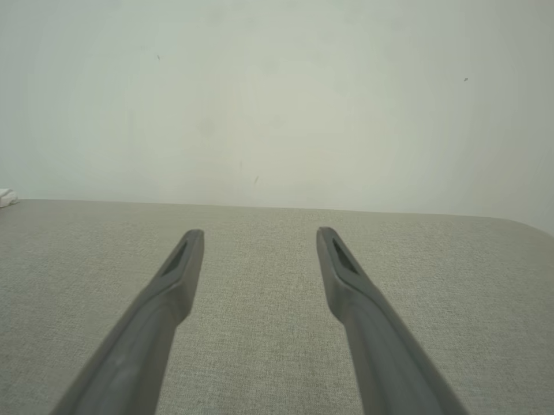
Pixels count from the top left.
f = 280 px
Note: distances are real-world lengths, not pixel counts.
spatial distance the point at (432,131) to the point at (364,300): 0.583 meters
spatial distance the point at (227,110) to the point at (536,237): 0.566 meters
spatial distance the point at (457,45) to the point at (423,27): 0.067 meters
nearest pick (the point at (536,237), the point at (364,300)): the point at (364,300)
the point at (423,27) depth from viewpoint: 0.507 meters
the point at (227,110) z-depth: 0.591 meters
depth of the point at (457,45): 0.509 meters
